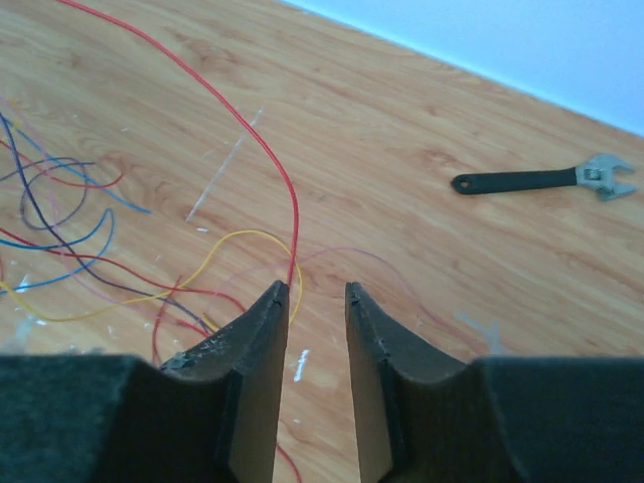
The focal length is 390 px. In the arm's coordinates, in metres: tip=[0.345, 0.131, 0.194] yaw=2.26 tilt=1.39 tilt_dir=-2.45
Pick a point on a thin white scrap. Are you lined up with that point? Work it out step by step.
Thin white scrap: at (305, 352)
Where the gripper would land, going straight down: (307, 380)
Gap right in the picture ≈ -0.001 m
Gap up in the picture ≈ 0.022 m
Picture right, in the arm's axes = (cos(yaw), sin(yaw)) = (cos(2.26), sin(2.26)) = (-0.636, 0.772)
Picture up, in the arm's axes = (-sin(yaw), cos(yaw)) = (-0.772, -0.636)
Move = gap right × picture right + gap up × picture up = -0.001 × (-0.636, 0.772) + 0.022 × (-0.772, -0.636) = (-0.016, -0.015) m
Goal = tip + move = (0.345, 0.131) + (-0.016, -0.015) = (0.329, 0.116) m
Distance to move = √((-0.016)² + (-0.015)²) = 0.022 m
Lined up (within 0.02 m)? 0.022 ≥ 0.02, so no
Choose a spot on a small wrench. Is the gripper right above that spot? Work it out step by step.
Small wrench: at (596, 175)
Where the gripper would land, going straight down: (307, 380)
Gap right in the picture ≈ 0.292 m
Gap up in the picture ≈ 0.200 m
Picture right, in the arm's axes = (cos(yaw), sin(yaw)) = (cos(2.26), sin(2.26)) = (-0.636, 0.772)
Picture up, in the arm's axes = (-sin(yaw), cos(yaw)) = (-0.772, -0.636)
Move = gap right × picture right + gap up × picture up = 0.292 × (-0.636, 0.772) + 0.200 × (-0.772, -0.636) = (-0.340, 0.098) m
Goal = tip + move = (0.345, 0.131) + (-0.340, 0.098) = (0.005, 0.229) m
Distance to move = √((-0.340)² + 0.098²) = 0.354 m
Lined up (within 0.02 m)? 0.354 ≥ 0.02, so no
